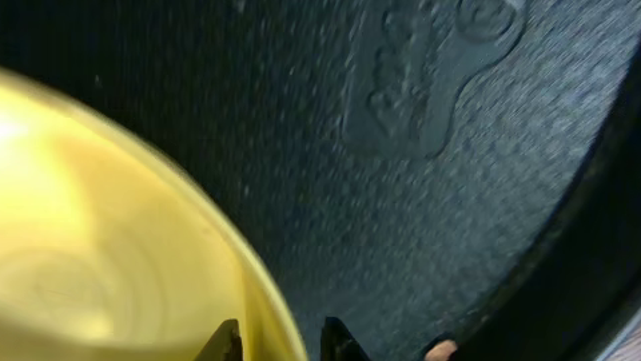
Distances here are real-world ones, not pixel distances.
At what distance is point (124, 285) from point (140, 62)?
0.053m

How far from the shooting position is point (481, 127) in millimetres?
112

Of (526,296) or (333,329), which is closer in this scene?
(333,329)

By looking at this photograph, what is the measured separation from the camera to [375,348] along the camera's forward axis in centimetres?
12.3

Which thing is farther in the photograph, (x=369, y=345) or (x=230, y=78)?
(x=369, y=345)

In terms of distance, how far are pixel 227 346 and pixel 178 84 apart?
0.058 meters

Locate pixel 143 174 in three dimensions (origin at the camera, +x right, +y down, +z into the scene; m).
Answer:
(-0.040, -0.001, 0.094)

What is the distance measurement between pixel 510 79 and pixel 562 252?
49mm

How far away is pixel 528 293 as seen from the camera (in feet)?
0.400

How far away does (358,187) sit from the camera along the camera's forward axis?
111 millimetres

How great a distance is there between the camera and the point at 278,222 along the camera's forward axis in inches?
4.32

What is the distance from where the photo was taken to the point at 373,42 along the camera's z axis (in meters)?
0.102

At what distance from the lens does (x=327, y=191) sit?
11.0cm

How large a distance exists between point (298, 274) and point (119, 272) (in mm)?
45

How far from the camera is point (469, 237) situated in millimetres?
119

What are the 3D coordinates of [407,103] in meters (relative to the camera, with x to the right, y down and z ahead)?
(0.021, -0.019, 0.107)

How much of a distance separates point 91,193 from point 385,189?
0.070m

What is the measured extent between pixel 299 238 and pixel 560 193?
0.230 ft

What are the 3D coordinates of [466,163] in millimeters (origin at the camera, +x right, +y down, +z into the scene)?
(37, -4, 114)

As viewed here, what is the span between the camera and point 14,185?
9.0 cm

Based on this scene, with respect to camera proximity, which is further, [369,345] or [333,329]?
[369,345]
